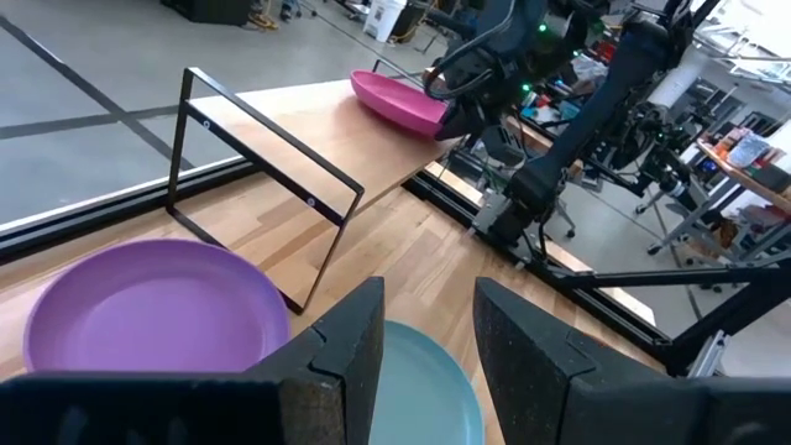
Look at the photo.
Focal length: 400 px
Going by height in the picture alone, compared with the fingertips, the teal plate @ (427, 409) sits lower.
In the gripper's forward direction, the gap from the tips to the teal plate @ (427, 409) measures 22.9 centimeters.
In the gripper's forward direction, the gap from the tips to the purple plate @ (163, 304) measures 22.5 centimeters.
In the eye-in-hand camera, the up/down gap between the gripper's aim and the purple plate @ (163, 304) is 13.9 centimeters down.
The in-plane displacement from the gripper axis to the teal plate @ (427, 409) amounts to 1.9 centimeters right and 26.6 centimeters down.
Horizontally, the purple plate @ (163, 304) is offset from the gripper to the left.
